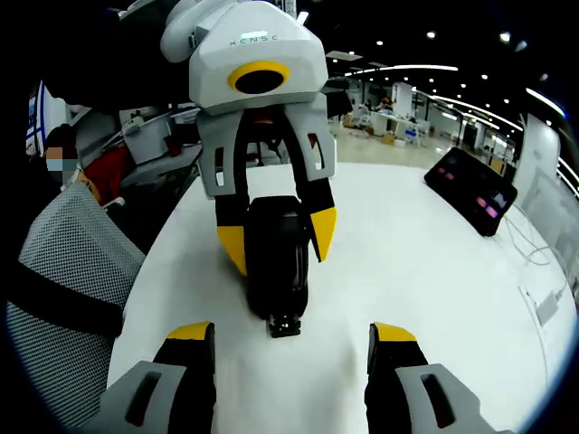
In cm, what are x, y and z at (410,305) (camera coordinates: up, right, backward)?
(-7.7, 12.4, -16.1)

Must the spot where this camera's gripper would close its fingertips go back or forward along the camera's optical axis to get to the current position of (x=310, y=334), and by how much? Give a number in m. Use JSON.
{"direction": "forward", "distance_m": 0.026}

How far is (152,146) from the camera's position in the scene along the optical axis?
2.824 feet

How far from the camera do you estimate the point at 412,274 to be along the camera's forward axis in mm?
190

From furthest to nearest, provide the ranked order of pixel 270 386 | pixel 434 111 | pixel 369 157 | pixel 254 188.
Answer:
pixel 434 111, pixel 369 157, pixel 254 188, pixel 270 386

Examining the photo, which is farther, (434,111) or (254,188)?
(434,111)

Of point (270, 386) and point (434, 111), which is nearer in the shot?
point (270, 386)

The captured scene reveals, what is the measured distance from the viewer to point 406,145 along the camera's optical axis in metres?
3.46

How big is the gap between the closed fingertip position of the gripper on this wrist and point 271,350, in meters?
0.05

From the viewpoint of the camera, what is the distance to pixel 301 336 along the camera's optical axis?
15.0cm

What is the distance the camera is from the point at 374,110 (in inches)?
153.71

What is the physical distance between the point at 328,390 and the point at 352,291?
0.334 feet

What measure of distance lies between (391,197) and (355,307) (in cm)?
24.6

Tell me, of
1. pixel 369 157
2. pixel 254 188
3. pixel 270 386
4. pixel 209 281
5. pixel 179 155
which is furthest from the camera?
pixel 369 157

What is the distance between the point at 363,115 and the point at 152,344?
5134mm

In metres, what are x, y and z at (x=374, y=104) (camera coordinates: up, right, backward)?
(3.569, 2.353, -4.149)

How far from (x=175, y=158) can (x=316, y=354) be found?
1147 mm

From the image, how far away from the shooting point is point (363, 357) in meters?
0.13

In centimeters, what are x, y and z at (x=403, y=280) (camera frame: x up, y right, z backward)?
(-5.6, 12.8, -18.5)

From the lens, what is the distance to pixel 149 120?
734 mm

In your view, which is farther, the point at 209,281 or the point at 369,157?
the point at 369,157

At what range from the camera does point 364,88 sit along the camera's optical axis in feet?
12.98

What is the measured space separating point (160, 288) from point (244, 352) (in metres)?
0.13

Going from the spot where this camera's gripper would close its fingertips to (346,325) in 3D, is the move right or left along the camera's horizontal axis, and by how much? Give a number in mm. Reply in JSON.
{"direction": "right", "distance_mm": 47}

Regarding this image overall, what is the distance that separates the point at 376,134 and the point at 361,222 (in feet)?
14.65

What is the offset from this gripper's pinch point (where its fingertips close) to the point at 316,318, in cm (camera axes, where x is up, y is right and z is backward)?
(-1.9, 1.9, -3.7)

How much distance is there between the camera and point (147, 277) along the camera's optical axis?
7.84 inches
